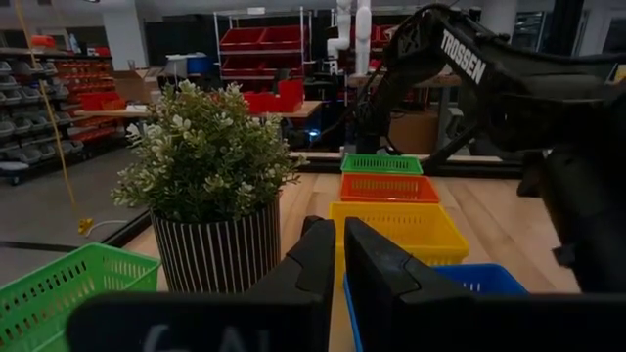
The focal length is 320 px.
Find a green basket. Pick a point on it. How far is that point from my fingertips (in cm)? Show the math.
Where the fingertips would meet: pixel (344, 234), depth: about 11.0 cm
Green basket: pixel (359, 162), depth: about 67.5 cm
Ahead = object depth - fingertip depth = 67.5 - 11.0 = 56.5 cm
Right of the fingertips: about 8.4 cm
Down from the fingertips: about -5.4 cm
Distance = sqrt(ahead^2 + right^2 + down^2) = sqrt(56.5^2 + 8.4^2 + (-5.4)^2) = 57.4 cm
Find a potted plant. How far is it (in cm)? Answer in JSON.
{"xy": [213, 167], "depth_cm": 27.2}
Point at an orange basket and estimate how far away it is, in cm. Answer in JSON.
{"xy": [366, 187], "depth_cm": 57.9}
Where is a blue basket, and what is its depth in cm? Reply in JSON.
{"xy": [485, 279], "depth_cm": 29.2}
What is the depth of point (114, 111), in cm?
209.1
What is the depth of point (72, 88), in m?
2.930
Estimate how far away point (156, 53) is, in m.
3.464
